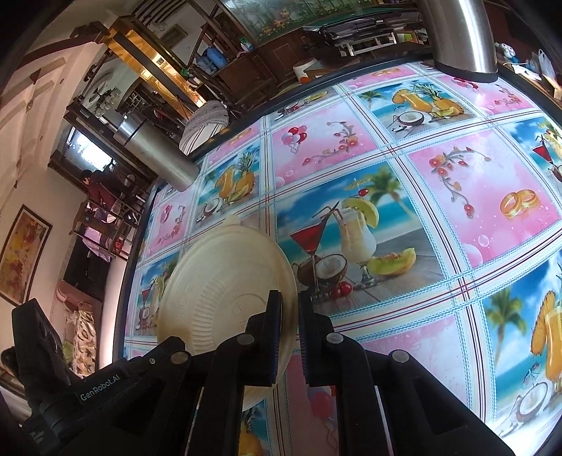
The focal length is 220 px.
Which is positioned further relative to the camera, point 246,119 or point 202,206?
point 246,119

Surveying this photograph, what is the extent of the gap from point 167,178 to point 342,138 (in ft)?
1.074

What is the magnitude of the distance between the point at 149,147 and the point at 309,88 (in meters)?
0.311

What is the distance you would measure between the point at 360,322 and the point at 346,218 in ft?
0.285

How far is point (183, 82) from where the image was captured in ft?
6.831

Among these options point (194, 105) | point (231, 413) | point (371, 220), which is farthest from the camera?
point (194, 105)

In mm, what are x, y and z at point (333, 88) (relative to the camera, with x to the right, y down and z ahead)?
(79, -258, 292)

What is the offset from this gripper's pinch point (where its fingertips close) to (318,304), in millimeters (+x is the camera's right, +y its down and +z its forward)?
(23, 10, 26)

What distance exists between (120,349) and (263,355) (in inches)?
16.00

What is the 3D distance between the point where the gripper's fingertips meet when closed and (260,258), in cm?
4.4

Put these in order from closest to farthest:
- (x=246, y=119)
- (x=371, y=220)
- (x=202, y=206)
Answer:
(x=371, y=220)
(x=202, y=206)
(x=246, y=119)

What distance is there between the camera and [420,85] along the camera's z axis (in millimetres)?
209

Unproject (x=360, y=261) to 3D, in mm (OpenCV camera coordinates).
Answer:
(55, 15, 155)

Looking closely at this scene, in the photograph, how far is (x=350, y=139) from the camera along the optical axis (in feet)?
0.729

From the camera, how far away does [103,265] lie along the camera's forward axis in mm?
2920

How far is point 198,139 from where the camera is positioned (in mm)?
1106

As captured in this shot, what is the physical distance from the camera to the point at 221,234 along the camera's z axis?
0.567 feet

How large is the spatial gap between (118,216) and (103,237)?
0.378 metres

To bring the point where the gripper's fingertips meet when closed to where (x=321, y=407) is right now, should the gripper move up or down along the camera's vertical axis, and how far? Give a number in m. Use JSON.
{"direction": "down", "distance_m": 0.078}

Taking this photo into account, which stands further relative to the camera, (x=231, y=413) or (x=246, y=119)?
(x=246, y=119)

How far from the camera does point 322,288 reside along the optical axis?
0.525ft

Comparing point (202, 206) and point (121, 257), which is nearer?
point (202, 206)

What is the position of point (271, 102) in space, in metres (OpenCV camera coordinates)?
(-0.031, -0.283, 0.372)

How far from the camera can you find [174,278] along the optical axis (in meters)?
0.185

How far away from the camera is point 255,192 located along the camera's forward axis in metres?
0.259

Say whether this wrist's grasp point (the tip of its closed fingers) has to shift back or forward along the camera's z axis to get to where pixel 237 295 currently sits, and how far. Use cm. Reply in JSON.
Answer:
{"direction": "forward", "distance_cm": 4.9}

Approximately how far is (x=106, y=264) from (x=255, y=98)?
3832 millimetres
